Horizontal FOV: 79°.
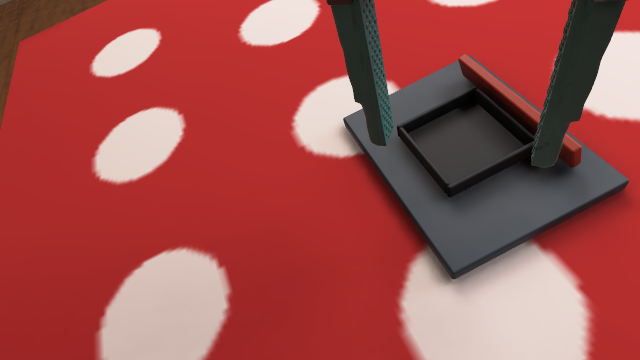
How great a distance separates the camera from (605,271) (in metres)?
0.250

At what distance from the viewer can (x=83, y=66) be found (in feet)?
1.954

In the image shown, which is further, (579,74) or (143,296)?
(143,296)

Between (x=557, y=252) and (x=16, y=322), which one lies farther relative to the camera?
(x=16, y=322)

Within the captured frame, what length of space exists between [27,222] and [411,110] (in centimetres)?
42.0

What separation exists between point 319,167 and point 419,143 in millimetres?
92

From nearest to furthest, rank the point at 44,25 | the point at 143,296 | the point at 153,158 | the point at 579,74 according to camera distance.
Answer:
the point at 579,74 < the point at 143,296 < the point at 153,158 < the point at 44,25

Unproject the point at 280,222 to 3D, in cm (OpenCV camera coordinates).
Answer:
(-3.4, 3.7, 33.6)

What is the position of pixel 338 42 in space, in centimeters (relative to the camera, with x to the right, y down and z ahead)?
(2.2, -16.4, 46.4)

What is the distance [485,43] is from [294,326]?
1.086ft

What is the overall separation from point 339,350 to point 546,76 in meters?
0.299

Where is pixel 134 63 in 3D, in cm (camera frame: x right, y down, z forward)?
(-26.7, -16.8, 56.1)

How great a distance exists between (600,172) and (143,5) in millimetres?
702

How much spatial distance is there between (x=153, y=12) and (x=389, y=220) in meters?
0.561

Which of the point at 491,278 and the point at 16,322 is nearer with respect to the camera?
the point at 491,278

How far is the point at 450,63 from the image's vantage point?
0.395m

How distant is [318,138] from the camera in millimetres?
382

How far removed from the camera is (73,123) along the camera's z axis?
51.1cm

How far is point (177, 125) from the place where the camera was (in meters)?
0.451

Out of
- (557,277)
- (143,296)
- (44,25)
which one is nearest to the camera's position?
(557,277)

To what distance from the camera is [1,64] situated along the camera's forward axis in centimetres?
260.2

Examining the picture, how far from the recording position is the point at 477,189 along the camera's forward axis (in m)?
0.293

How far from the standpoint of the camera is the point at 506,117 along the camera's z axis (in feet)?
1.011
